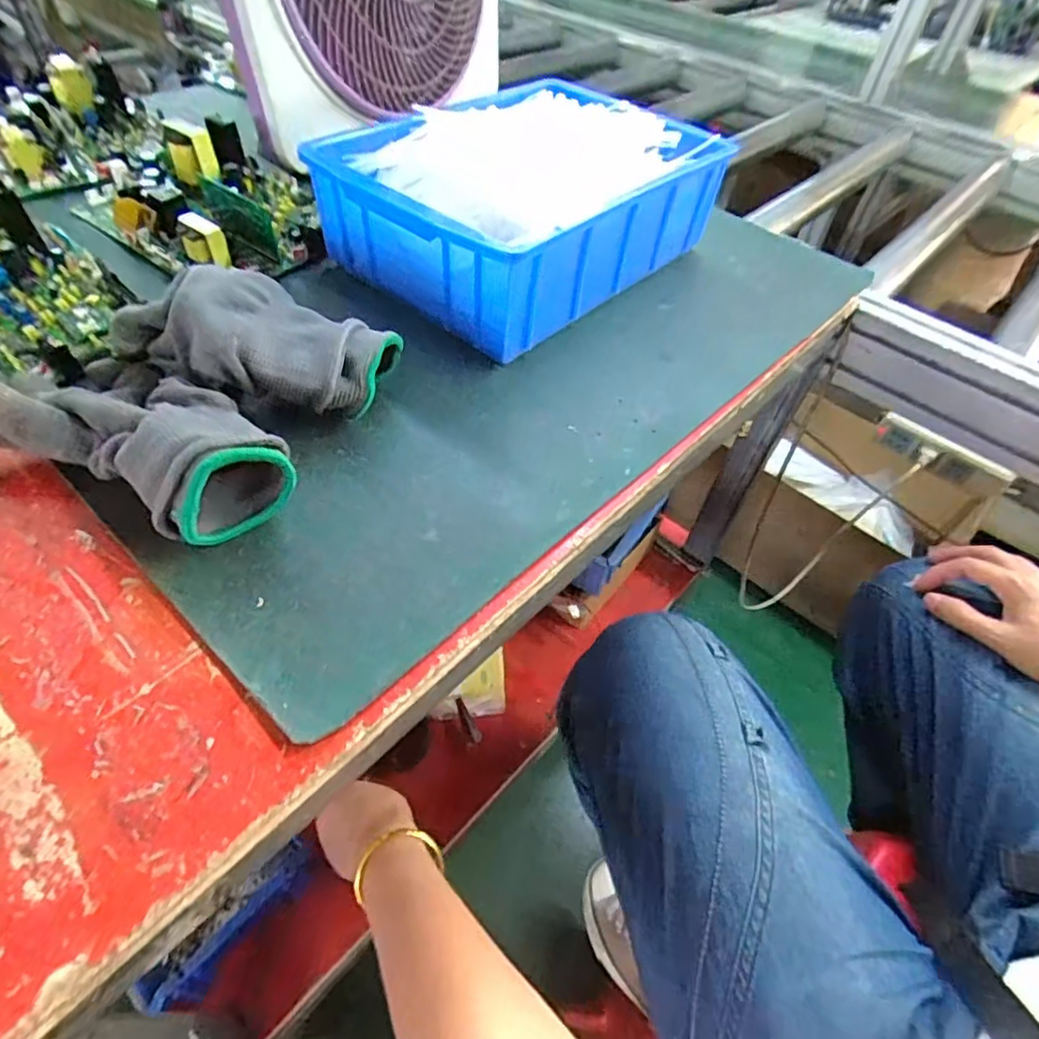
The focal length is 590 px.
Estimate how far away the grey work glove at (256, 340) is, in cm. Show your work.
Endpoints: (118, 310), (372, 400)
Actual span ≈ 15.9 cm
Apparent span = √((372 − 118)² + (400 − 310)²) = 269 px
Depth = focal length × actual span / apparent span = 590 × 15.9 / 269 = 34.9 cm
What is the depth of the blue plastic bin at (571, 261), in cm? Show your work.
Endpoints: (328, 256), (735, 148)
Actual span ≈ 33.3 cm
Apparent span = √((735 − 328)² + (256 − 148)²) = 421 px
Depth = focal length × actual span / apparent span = 590 × 33.3 / 421 = 46.7 cm
